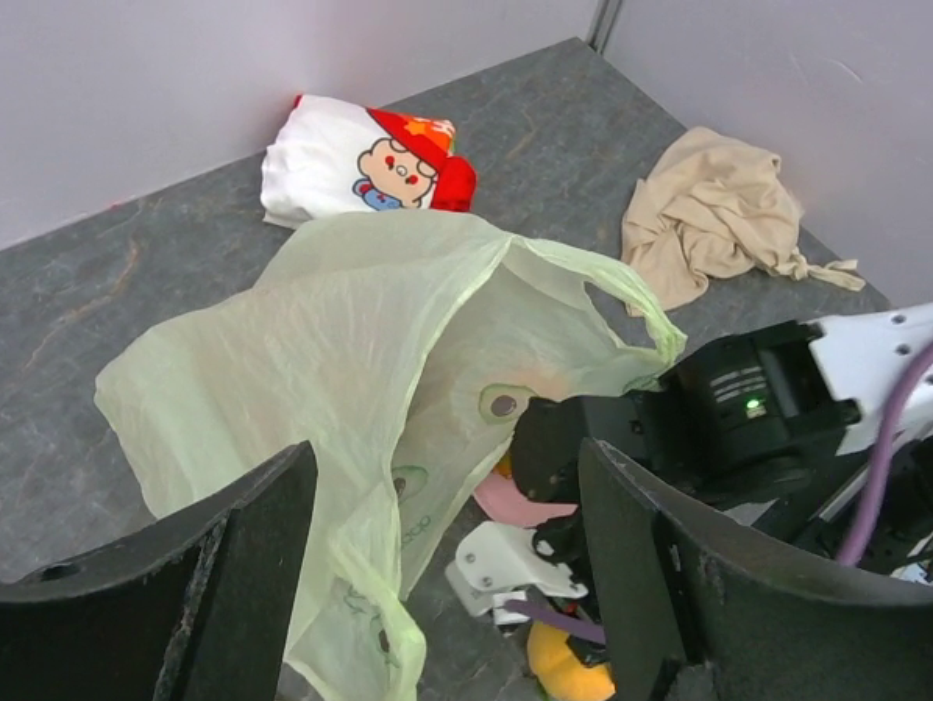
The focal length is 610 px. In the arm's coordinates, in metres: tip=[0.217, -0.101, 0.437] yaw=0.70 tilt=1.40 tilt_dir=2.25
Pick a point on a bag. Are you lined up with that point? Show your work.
Bag: pixel (392, 342)
Going straight down, the gripper lands at: (397, 647)
Gap right in the image ≈ -0.016 m
Gap up in the image ≈ 0.164 m
Image right, in the arm's axes = (cos(yaw), sin(yaw)) = (cos(0.70), sin(0.70)) = (0.765, 0.644)
Image up, in the arm's axes = (-sin(yaw), cos(yaw)) = (-0.644, 0.765)
Move = gap right × image right + gap up × image up = -0.016 × (0.765, 0.644) + 0.164 × (-0.644, 0.765) = (-0.118, 0.115) m
Target = tip + move = (0.217, -0.101) + (-0.118, 0.115) = (0.099, 0.014) m
Length of the move = √((-0.118)² + 0.115²) = 0.165 m
Lined up (within 0.02 m)? 0.165 ≥ 0.02, so no
